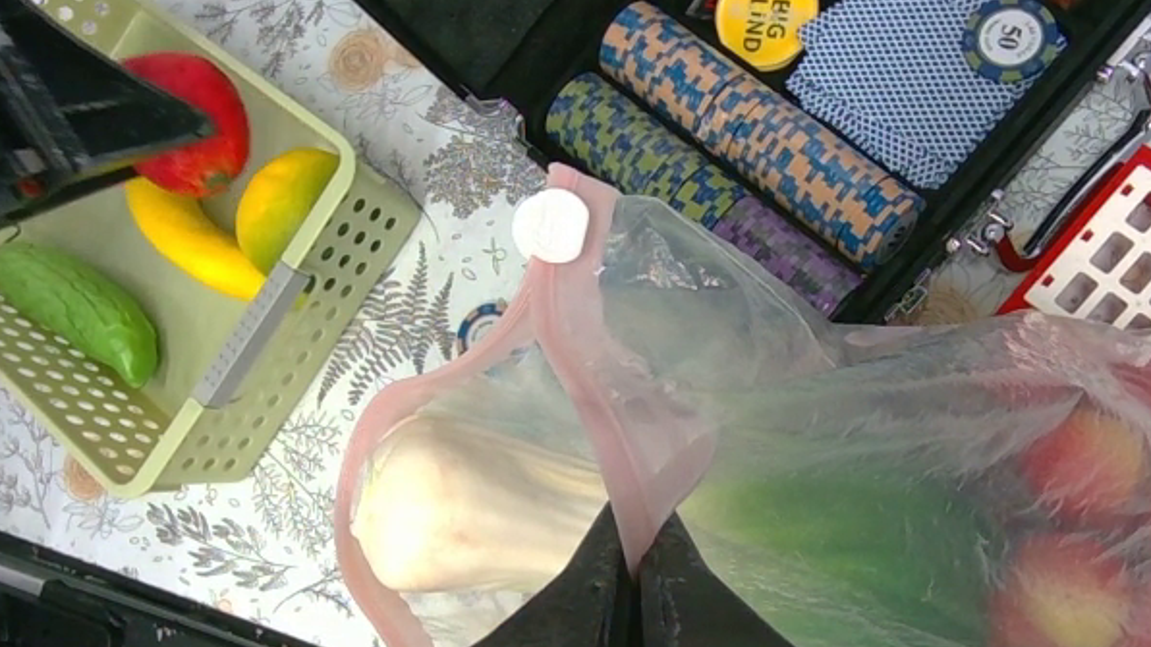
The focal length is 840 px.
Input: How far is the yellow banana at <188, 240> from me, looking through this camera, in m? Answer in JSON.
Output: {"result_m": 0.471}
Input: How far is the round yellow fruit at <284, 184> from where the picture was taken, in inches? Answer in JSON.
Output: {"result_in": 16.2}
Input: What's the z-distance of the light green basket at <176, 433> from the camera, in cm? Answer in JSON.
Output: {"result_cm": 40.2}
